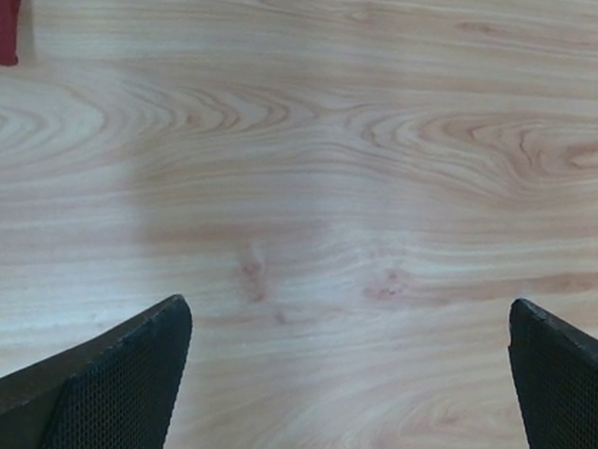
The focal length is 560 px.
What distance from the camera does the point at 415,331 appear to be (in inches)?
14.61

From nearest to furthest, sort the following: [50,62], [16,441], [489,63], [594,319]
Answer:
[16,441] → [50,62] → [489,63] → [594,319]

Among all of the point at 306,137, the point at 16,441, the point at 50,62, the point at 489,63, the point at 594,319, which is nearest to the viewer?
the point at 16,441

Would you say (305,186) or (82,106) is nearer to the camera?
(82,106)

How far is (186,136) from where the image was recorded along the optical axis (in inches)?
12.78

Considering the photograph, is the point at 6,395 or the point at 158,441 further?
the point at 158,441

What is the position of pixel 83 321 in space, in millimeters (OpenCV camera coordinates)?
(-120, 54, 322)

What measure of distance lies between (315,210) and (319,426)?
142 millimetres

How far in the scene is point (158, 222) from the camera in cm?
32.6

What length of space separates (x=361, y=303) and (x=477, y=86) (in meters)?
0.163

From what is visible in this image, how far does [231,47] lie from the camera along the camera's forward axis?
0.325 meters

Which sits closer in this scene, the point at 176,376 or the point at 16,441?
the point at 16,441

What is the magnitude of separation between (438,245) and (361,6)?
0.159m

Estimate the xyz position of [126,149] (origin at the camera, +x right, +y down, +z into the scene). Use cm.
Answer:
(-9.4, -4.1, 31.8)

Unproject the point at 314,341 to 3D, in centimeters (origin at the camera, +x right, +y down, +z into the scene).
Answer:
(1.0, 7.4, 35.5)

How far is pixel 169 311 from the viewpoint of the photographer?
0.137m

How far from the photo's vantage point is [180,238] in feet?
1.081

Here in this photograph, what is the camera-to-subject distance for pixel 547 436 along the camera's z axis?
0.113m

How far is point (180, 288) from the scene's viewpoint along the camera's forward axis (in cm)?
33.3

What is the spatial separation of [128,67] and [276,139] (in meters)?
0.089

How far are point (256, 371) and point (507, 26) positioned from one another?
0.912 feet

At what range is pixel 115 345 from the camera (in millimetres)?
110

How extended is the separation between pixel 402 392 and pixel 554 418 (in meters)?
0.276
